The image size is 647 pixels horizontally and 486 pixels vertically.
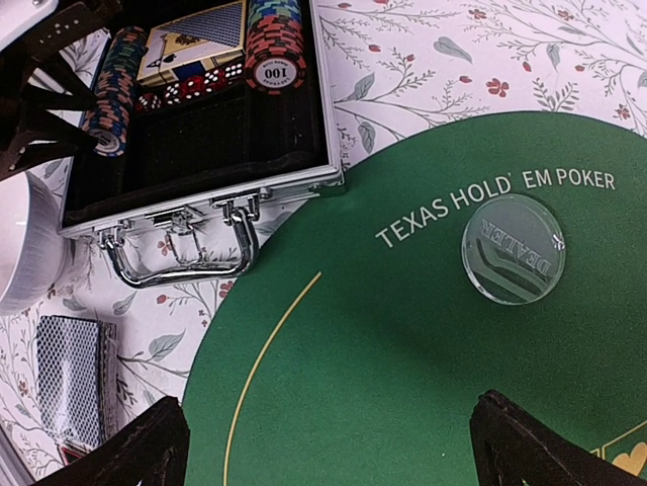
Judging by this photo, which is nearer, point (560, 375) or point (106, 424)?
point (560, 375)

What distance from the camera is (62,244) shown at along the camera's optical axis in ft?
0.670

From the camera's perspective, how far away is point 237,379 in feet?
0.591

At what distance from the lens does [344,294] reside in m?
0.182

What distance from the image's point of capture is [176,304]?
20.0 centimetres

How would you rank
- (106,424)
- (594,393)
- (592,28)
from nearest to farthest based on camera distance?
(594,393) < (106,424) < (592,28)

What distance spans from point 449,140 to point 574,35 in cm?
17.3

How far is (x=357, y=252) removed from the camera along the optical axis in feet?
0.611

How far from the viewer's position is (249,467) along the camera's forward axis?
166 mm

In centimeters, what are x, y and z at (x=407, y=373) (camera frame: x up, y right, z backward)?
(-6.8, 4.3, -16.5)

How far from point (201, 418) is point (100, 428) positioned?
73 mm

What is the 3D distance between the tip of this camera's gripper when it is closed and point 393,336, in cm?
8.5

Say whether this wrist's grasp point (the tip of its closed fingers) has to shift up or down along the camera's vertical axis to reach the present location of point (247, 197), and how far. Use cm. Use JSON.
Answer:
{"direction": "up", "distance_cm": 7.4}

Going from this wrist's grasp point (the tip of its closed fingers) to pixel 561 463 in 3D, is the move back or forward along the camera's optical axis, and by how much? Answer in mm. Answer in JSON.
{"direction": "back", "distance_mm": 43}

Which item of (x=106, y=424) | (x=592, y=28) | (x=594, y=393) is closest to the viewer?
(x=594, y=393)

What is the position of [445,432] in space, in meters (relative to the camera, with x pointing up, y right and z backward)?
(-0.100, 0.063, -0.153)

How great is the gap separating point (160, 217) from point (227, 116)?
0.277ft

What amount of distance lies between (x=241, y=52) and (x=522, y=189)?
0.679 ft

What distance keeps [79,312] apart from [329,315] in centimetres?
19.4

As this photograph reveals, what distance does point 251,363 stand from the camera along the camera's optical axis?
181mm

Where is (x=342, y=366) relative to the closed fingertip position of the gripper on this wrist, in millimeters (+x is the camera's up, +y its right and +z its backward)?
(-13, 8, -79)

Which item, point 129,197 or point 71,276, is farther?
point 71,276

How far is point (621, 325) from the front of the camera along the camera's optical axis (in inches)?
5.74

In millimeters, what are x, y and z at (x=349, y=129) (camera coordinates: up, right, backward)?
(70, 15, -209)

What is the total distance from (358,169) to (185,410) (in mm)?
179

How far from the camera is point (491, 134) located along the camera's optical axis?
0.622 feet

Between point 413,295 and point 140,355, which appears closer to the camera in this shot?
point 413,295
